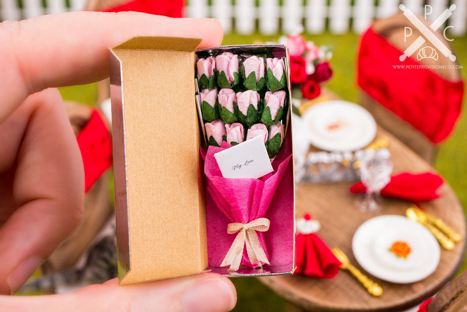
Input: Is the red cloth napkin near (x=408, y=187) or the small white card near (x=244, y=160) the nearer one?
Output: the small white card
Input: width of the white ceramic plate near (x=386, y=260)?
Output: about 2.8 centimetres
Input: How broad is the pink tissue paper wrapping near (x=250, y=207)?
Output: about 2.0 centimetres
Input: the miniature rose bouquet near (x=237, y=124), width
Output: about 1.9 centimetres
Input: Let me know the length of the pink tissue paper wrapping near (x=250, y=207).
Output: about 3.4 centimetres
